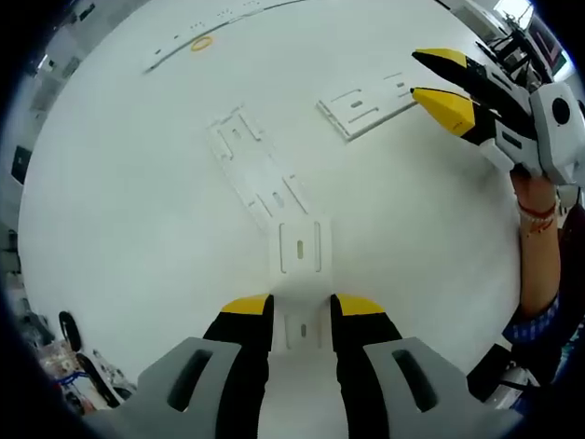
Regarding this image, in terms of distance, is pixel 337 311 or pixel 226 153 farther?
pixel 226 153

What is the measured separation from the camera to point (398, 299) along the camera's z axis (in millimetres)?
116

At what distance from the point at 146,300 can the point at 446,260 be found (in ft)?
0.869

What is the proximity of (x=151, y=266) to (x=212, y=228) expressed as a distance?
0.258 feet

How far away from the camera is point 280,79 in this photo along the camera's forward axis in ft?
0.437

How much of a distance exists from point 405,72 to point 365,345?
20.7cm

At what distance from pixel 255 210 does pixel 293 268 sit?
46 mm

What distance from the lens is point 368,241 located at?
11.9cm

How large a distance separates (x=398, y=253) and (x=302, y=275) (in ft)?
0.216

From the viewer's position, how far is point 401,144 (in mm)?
119

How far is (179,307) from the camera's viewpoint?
0.138 metres

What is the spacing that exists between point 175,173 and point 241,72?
112 mm

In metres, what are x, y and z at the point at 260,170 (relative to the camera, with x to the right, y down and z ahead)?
(-0.022, -0.034, 0.132)

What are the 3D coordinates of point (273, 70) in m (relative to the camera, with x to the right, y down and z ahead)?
(-0.018, -0.130, 0.136)

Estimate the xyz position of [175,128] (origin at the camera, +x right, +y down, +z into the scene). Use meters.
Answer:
(-0.116, -0.088, 0.154)

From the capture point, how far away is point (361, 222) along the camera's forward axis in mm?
120

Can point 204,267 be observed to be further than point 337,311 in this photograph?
Yes

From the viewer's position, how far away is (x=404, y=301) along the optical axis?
11.6 centimetres

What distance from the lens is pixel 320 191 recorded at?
0.402ft

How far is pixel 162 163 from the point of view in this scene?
151 millimetres
